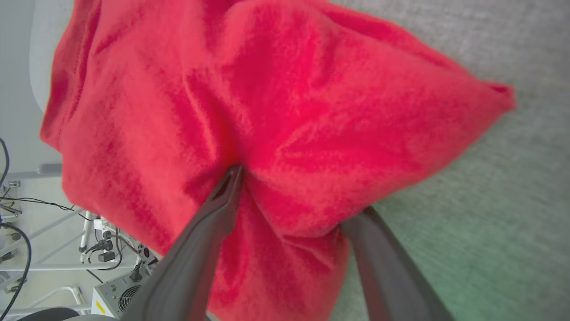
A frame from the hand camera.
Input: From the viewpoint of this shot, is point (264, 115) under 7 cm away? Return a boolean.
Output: False
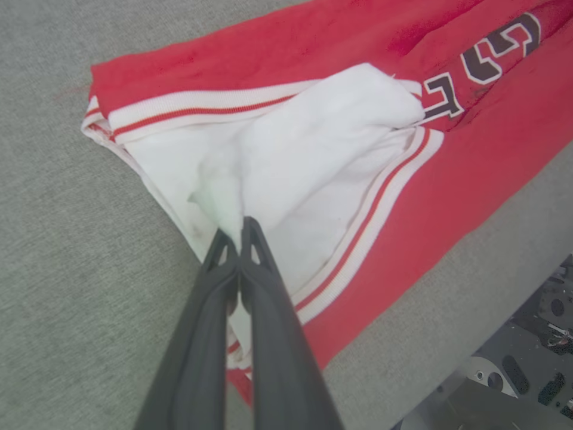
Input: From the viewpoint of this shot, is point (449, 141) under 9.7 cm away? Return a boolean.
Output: False
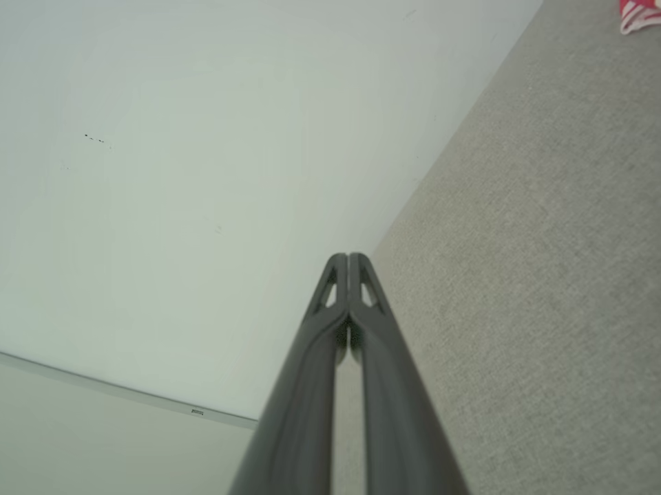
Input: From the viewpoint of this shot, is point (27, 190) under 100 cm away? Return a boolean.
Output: True
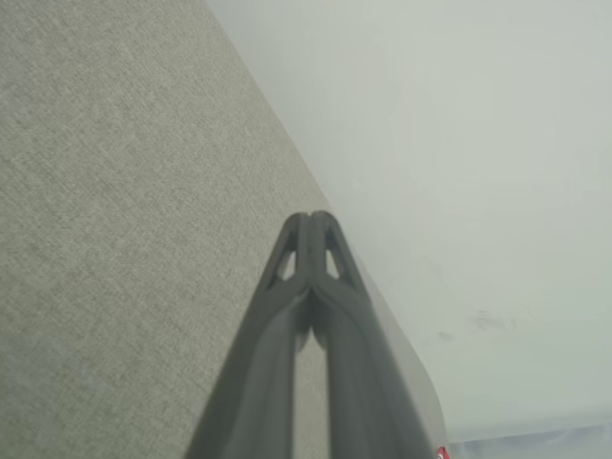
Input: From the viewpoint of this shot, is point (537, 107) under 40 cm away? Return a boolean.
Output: False
